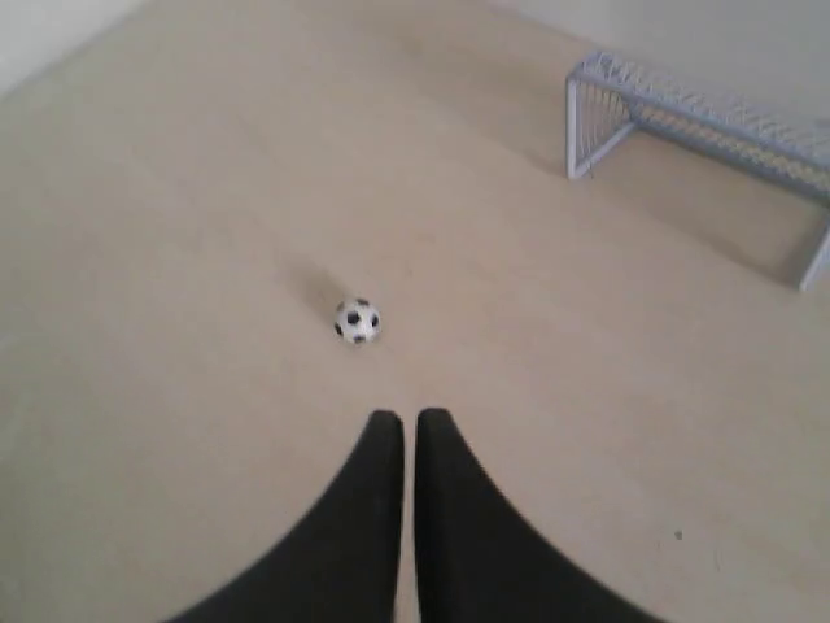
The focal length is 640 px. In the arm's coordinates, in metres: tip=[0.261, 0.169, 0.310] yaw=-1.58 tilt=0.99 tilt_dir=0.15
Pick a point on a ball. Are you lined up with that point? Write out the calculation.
Ball: at (357, 321)
Spot straight below the gripper: below the image
Offset right in the image ≈ -0.105 m
Offset up in the image ≈ 0.222 m
Image right, in the arm's axes = (cos(yaw), sin(yaw)) = (cos(-1.58), sin(-1.58)) = (-0.009, -1.000)
Image up, in the arm's axes = (-sin(yaw), cos(yaw)) = (1.000, -0.009)
Move = offset right × image right + offset up × image up = -0.105 × (-0.009, -1.000) + 0.222 × (1.000, -0.009) = (0.223, 0.103) m
Goal = tip + move = (0.261, 0.169) + (0.223, 0.103) = (0.484, 0.272) m
Distance to move = √(0.223² + 0.103²) = 0.246 m
Lined up (within 0.02 m)? 0.246 ≥ 0.02, so no
